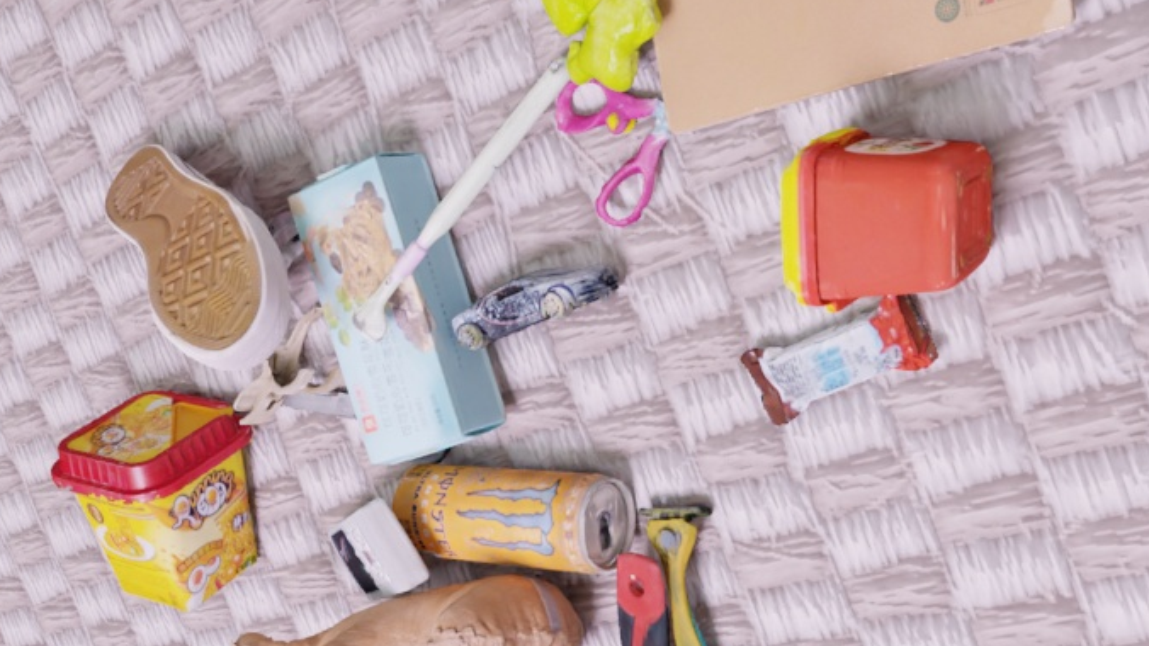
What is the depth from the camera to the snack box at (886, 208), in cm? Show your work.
Opposite edges: (781, 219), (993, 219)
Physical span across the view ≈ 9.8 cm
Apparent span = 993 - 781 = 212 px
Focal length ≈ 1560 px
Depth = focal length · physical span / apparent span = 1560 · 9.8 / 212 = 72.1 cm
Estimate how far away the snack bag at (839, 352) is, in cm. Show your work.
Opposite edges: (759, 388), (924, 323)
Physical span across the view ≈ 9.0 cm
Apparent span = √((924 - 759)² + (388 - 323)²) = 177 px
Depth = focal length · physical span / apparent span = 1560 · 9.0 / 177 = 79.3 cm
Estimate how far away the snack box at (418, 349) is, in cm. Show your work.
Opposite edges: (354, 164), (442, 451)
Physical span across the view ≈ 17.9 cm
Apparent span = √((442 - 354)² + (451 - 164)²) = 300 px
Depth = focal length · physical span / apparent span = 1560 · 17.9 / 300 = 93.1 cm
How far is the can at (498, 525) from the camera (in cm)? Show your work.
Opposite edges: (393, 511), (636, 525)
Physical span across the view ≈ 14.6 cm
Apparent span = √((636 - 393)² + (525 - 511)²) = 243 px
Depth = focal length · physical span / apparent span = 1560 · 14.6 / 243 = 93.7 cm
